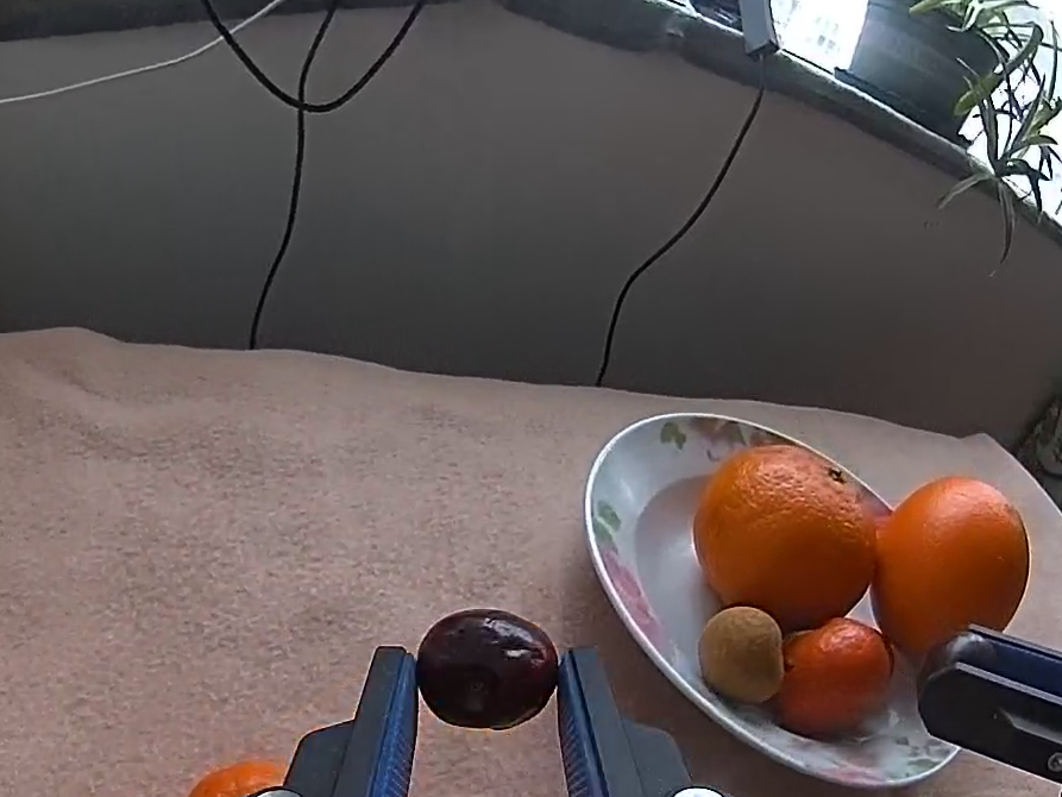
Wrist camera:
> camera to the floral white plate distance pls
(Unit: m)
I'd say 0.283 metres.
> Measure the width of the dark plum from the image. (Unit: m)
Best guess: 0.023 metres.
> the depth at the dark plum in m?
Its depth is about 0.116 metres.
